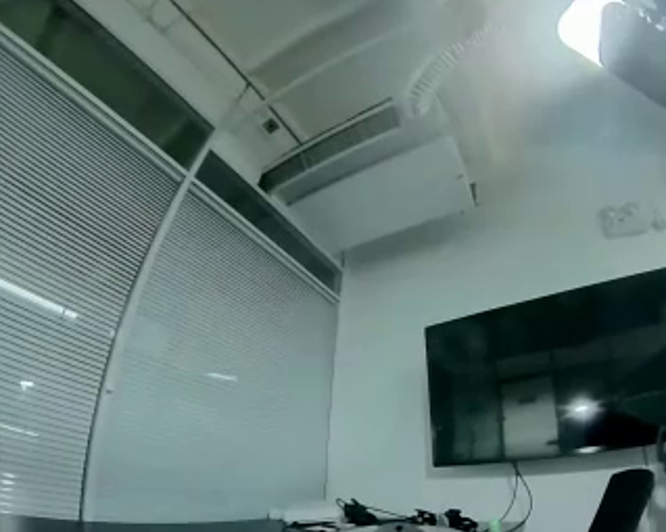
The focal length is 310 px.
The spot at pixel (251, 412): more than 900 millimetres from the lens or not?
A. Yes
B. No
A.
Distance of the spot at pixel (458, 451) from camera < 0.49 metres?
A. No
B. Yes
A.
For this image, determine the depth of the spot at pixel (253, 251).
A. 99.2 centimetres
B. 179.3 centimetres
B.
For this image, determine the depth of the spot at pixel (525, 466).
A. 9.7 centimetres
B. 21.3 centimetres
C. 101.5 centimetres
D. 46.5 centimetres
C.
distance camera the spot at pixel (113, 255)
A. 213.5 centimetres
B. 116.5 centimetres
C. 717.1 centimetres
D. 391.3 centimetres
B.
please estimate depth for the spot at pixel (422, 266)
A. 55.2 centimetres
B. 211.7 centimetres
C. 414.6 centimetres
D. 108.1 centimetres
B.
